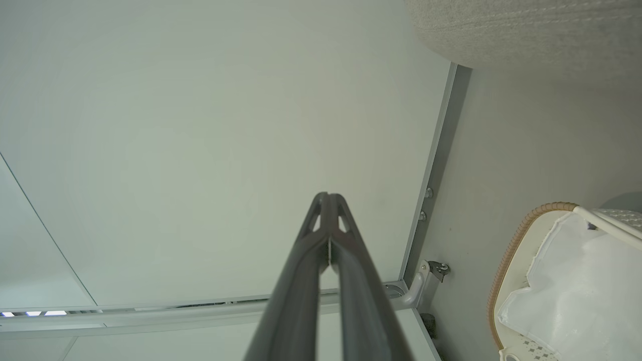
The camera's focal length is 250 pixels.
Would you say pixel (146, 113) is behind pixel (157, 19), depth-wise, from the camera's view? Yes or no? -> yes
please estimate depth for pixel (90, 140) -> about 56 centimetres
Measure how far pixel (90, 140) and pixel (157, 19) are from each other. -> about 33 centimetres
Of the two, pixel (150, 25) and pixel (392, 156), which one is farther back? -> pixel (392, 156)
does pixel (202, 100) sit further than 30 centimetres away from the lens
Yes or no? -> yes
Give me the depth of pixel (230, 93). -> about 56 centimetres
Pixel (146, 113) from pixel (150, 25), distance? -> about 18 centimetres
